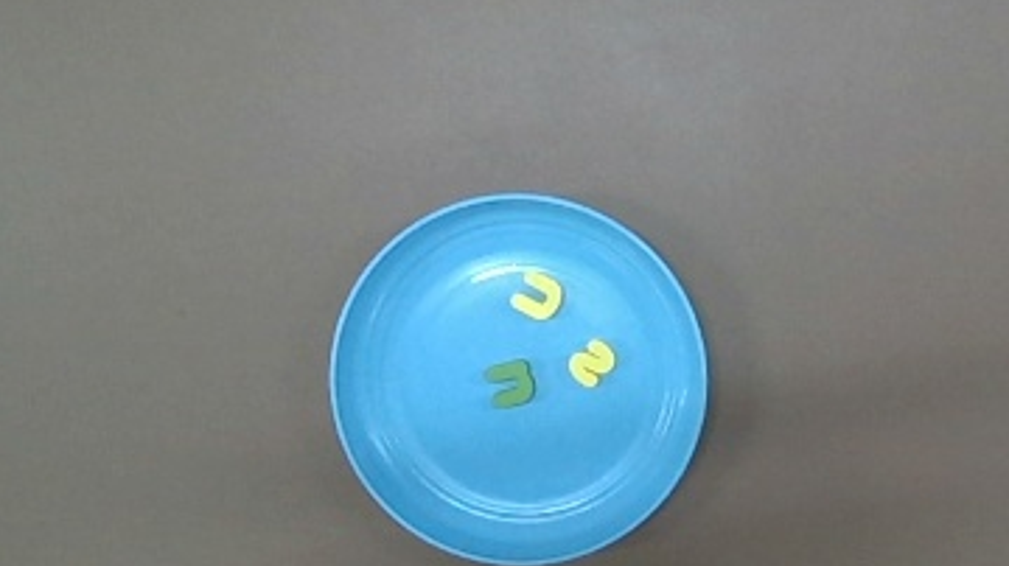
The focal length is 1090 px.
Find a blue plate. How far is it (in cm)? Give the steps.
Position in the image: (517, 346)
Edges: (332, 379), (704, 379)
Size in the image = 704 − 332 = 372 px
Actual size ≈ 19.7 cm
Depth = focal length × actual size ÷ size in the image = 1090 × 19.7 ÷ 372 = 57.7 cm
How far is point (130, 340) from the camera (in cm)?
59.3
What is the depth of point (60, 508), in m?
0.600
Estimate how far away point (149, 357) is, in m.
0.594
